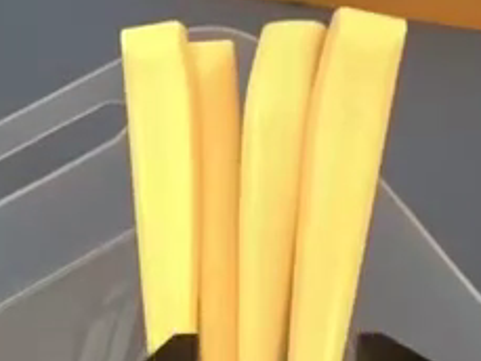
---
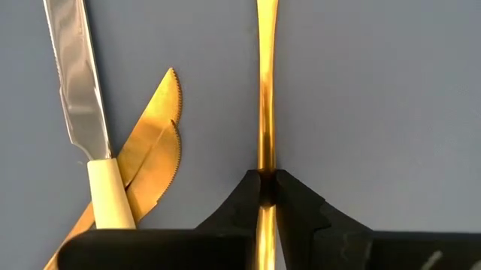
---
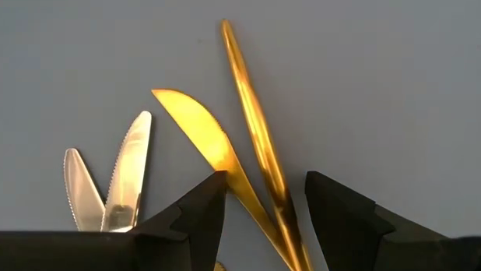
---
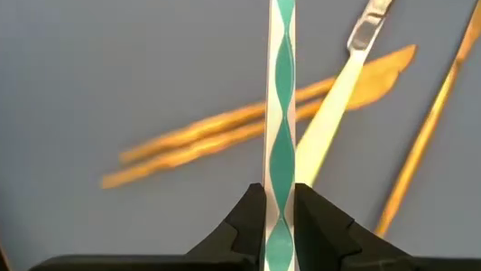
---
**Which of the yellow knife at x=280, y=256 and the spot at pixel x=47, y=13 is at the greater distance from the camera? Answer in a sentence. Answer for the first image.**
It would be the spot at pixel x=47, y=13.

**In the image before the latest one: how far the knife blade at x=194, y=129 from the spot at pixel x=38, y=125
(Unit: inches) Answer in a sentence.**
That's roughly 2.8 inches.

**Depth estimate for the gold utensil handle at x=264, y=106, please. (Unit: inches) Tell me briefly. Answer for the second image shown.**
Roughly 3.8 inches from the viewpoint.

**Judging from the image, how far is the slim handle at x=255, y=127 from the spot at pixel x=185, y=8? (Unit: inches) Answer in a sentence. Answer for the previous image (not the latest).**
It's about 2.5 inches.

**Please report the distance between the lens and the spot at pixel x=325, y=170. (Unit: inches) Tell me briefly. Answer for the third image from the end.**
Close to 4.2 inches.

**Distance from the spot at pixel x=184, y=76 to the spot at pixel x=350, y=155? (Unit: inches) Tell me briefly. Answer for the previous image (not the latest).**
Roughly 3.2 inches.

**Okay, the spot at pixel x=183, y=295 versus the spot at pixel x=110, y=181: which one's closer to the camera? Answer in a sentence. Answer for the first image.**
The spot at pixel x=183, y=295 is in front.

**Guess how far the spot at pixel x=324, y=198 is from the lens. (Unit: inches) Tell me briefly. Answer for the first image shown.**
Around 6.9 inches.

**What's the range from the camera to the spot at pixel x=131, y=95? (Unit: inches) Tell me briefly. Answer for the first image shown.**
Around 7.4 inches.

